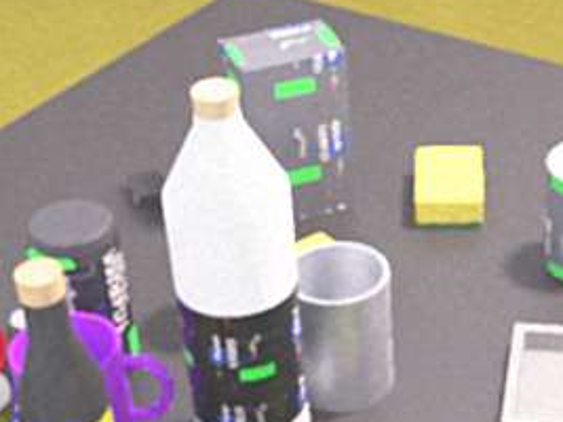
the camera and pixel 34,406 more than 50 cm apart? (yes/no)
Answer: yes
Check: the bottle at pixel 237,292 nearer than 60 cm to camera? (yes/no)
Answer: no
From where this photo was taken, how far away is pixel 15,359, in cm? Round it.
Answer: 117 cm
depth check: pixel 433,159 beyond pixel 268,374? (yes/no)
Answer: yes
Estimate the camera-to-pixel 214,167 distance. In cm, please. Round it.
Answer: 103 cm
